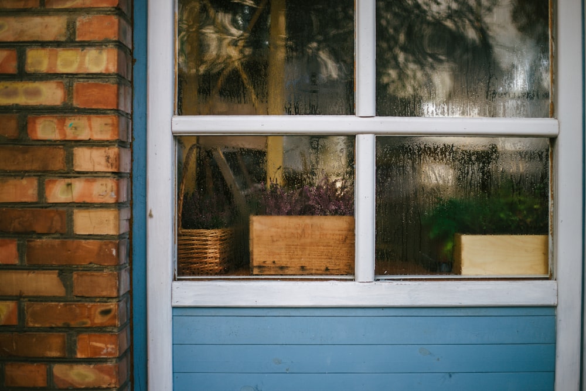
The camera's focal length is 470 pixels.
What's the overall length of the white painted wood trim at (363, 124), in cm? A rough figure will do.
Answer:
About 98 centimeters, I think.
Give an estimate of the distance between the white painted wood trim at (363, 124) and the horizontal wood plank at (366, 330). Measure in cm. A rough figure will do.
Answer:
53 centimeters
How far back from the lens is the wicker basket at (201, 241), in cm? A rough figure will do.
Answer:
122 centimeters from the camera.
